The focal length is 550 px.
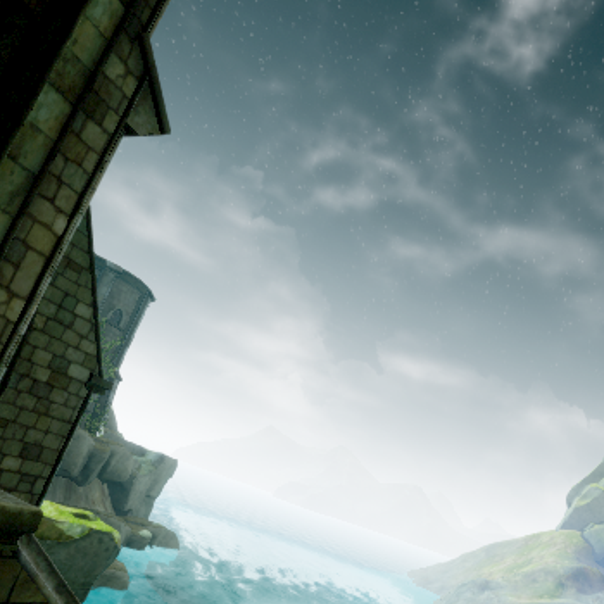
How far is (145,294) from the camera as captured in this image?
3723 centimetres

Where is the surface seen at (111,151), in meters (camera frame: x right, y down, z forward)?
(-2.37, -1.84, 7.94)

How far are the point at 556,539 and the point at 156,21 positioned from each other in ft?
227

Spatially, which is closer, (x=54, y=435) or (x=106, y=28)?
(x=106, y=28)

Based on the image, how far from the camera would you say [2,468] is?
11022mm

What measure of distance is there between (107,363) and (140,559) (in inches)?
478

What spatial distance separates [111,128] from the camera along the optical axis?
25.4ft

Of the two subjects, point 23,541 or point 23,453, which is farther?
point 23,453

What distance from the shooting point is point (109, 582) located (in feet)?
69.8

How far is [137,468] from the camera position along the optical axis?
36.6 m

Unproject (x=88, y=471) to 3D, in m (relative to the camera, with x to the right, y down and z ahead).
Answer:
(-11.64, 9.70, 31.41)

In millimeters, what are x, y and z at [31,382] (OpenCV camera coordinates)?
(-5128, 1679, 11381)

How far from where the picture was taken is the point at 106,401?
115 ft

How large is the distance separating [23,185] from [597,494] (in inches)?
2957

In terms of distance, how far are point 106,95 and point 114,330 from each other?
2959 centimetres

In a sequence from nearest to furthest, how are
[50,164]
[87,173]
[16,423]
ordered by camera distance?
[50,164] < [87,173] < [16,423]

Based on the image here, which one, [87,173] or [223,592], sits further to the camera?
[223,592]

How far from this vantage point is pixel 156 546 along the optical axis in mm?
33684

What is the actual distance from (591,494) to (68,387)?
71.5 meters

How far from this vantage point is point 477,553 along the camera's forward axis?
222ft

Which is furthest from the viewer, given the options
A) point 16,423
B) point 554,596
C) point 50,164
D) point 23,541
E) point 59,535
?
point 554,596

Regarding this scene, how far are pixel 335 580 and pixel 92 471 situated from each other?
163ft

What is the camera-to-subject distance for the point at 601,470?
6710cm
